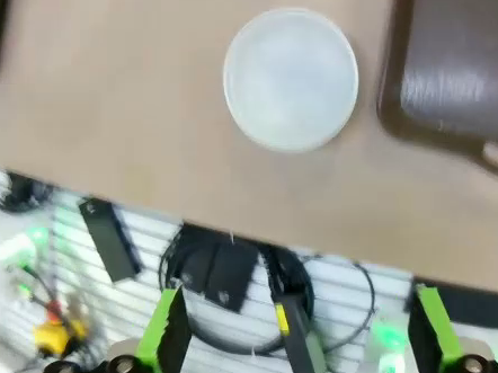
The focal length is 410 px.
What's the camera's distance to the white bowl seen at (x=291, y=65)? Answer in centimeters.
37.1

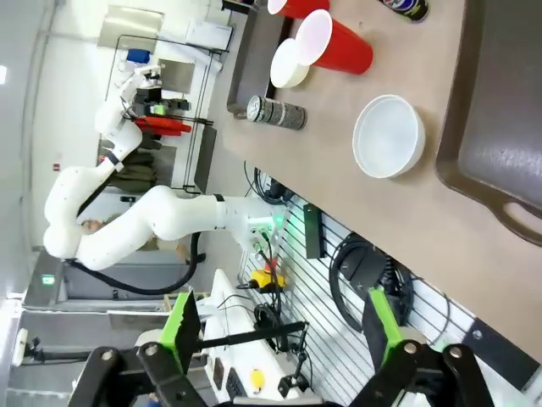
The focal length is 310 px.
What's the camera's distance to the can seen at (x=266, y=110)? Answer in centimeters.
58.2

